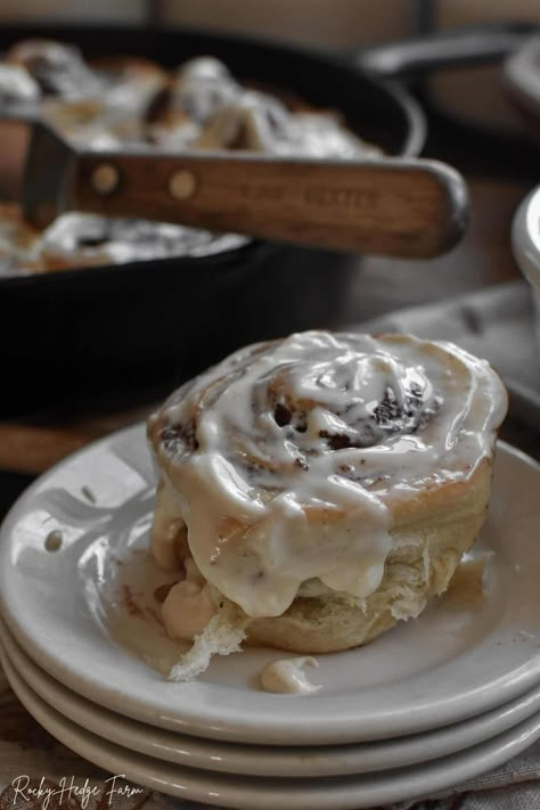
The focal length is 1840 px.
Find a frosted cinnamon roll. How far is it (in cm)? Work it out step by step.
Location: (322, 485)
Edges: (169, 567), (500, 386)
Size in the image = sqrt((500 - 169)^2 + (567 - 386)^2) = 377 px
Actual size: about 9.3 cm
Distance = focal length * actual size / size in the image = 1840 * 9.3 / 377 = 45.4 cm
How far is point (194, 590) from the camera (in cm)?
45.3
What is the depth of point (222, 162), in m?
0.593
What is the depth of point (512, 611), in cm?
45.0
